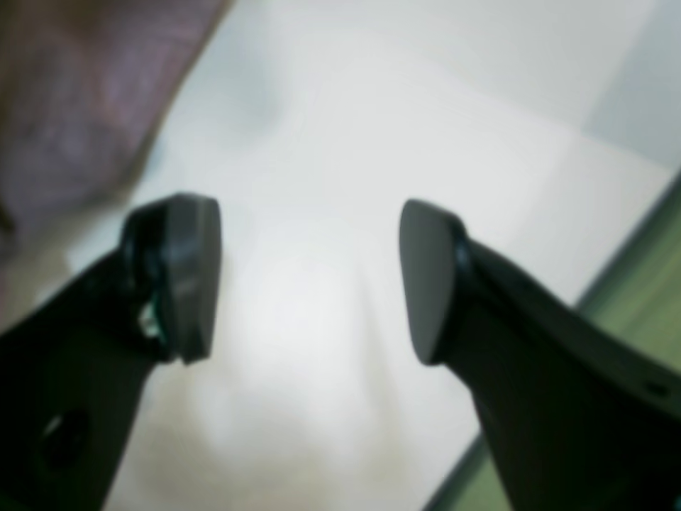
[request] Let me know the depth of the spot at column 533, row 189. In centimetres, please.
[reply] 22.1 centimetres.
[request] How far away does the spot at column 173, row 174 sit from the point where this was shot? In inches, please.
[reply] 5.2 inches.
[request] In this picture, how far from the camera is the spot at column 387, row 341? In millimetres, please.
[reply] 211 millimetres.
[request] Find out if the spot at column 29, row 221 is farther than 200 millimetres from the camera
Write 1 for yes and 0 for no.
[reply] 0
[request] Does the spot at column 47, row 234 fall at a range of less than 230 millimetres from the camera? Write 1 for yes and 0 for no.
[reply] 1
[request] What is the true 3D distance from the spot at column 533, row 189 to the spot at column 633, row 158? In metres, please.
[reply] 0.086 metres.
